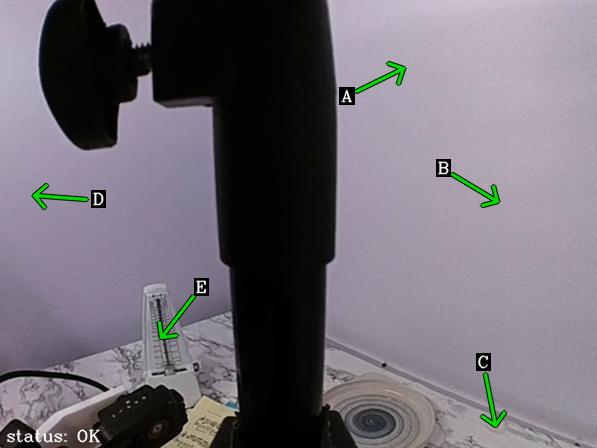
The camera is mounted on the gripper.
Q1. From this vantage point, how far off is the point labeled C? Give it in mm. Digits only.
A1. 505

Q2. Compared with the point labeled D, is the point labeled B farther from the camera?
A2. no

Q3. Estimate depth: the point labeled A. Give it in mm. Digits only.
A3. 609

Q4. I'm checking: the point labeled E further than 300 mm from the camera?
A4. yes

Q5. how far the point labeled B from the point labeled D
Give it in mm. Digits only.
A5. 816

